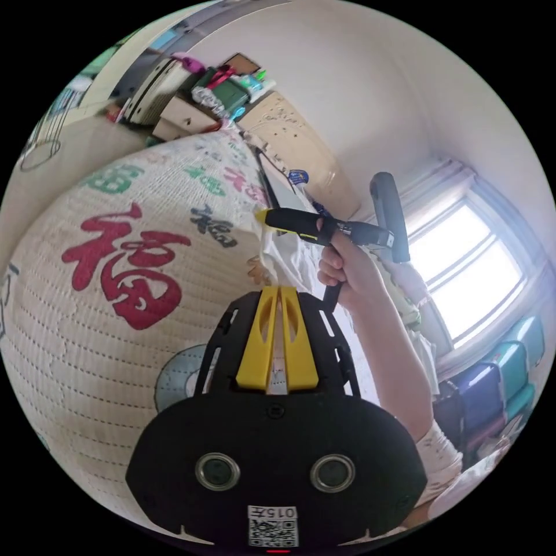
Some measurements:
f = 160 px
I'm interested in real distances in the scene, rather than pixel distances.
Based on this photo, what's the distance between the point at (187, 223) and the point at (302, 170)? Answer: 8 feet
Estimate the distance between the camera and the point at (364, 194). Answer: 8 feet
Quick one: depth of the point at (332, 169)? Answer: 7 feet
